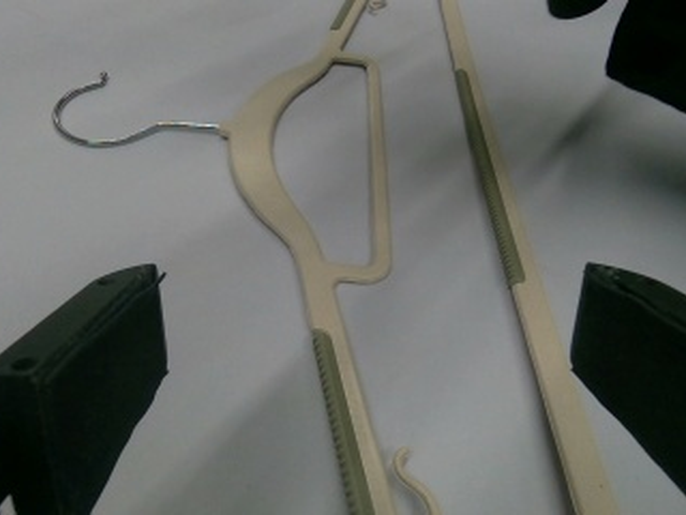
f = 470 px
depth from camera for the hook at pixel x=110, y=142 0.200 m.
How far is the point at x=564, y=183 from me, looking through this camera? 0.224 m.
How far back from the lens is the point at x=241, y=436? 0.135 m.
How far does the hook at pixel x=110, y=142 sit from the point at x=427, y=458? 0.179 m.
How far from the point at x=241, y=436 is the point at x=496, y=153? 0.173 m.
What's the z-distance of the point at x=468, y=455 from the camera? 0.141 m.
